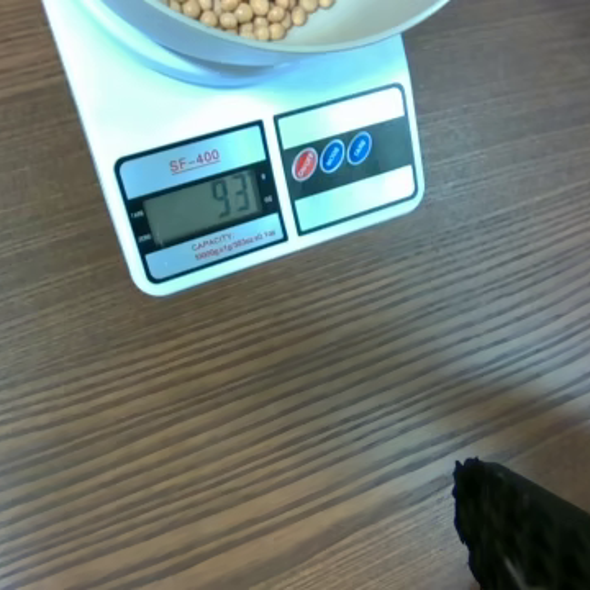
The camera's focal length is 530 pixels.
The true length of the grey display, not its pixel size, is 0.05 metres.
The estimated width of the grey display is 0.02 metres.
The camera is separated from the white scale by 0.24 metres.
